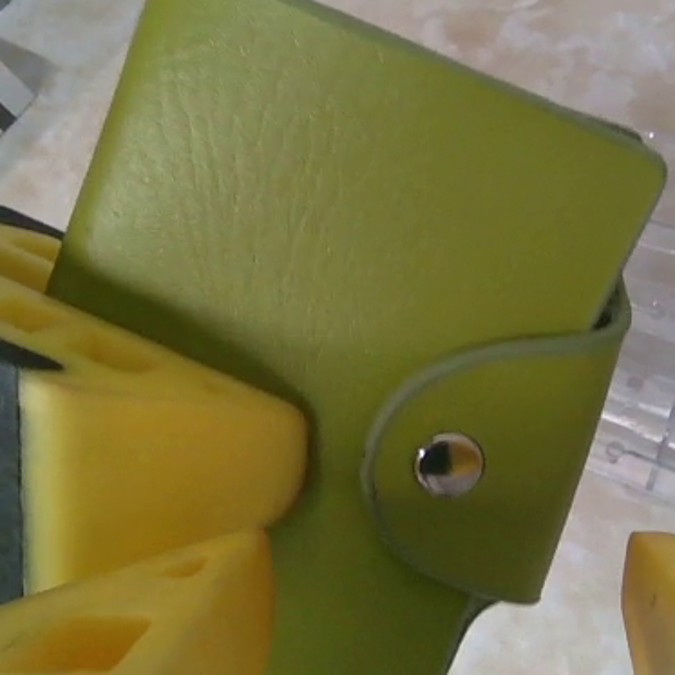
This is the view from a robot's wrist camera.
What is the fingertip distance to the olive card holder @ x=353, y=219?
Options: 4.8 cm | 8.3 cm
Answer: 4.8 cm
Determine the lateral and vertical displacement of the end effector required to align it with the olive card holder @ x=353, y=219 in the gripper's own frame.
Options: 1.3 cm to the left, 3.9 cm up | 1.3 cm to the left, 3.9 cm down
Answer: 1.3 cm to the left, 3.9 cm up
